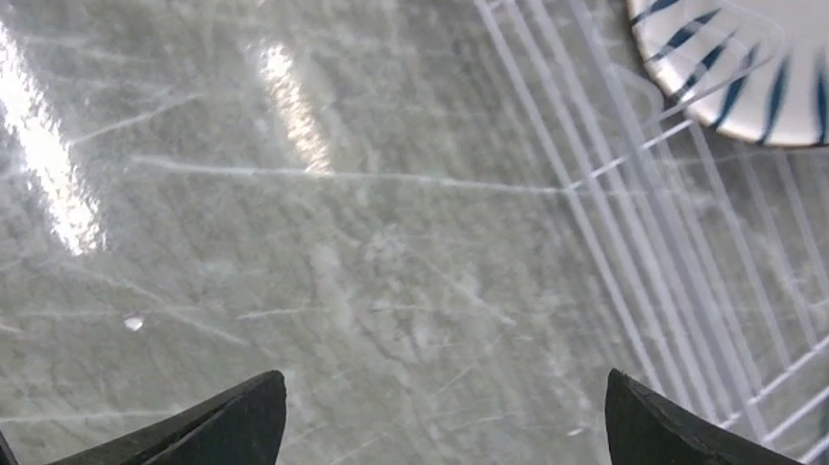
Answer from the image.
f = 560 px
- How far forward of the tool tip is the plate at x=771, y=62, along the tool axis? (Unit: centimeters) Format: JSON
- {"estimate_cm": 23.6}
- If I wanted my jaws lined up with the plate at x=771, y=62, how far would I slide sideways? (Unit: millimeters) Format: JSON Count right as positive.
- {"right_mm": 183}
